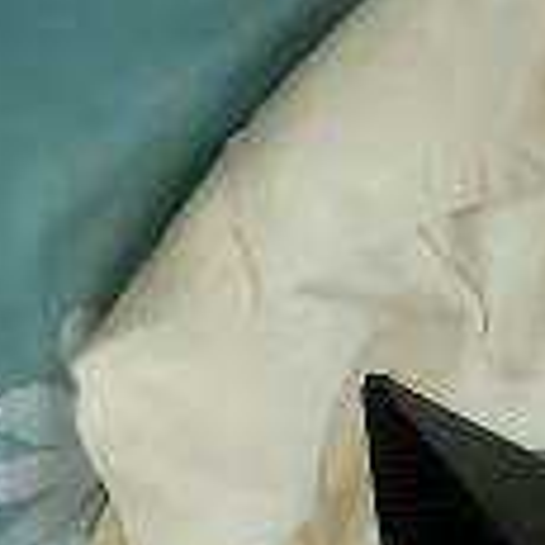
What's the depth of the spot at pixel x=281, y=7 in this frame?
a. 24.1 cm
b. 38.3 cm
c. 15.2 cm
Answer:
a
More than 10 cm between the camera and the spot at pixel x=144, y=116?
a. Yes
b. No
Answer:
a
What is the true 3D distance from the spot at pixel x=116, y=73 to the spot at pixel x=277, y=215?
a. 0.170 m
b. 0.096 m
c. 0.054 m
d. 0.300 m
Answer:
c
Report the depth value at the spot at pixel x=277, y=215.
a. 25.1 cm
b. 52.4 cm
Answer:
a
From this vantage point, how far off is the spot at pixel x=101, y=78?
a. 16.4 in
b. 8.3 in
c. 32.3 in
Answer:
b
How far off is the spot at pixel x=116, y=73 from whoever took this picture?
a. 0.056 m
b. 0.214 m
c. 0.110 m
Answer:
b
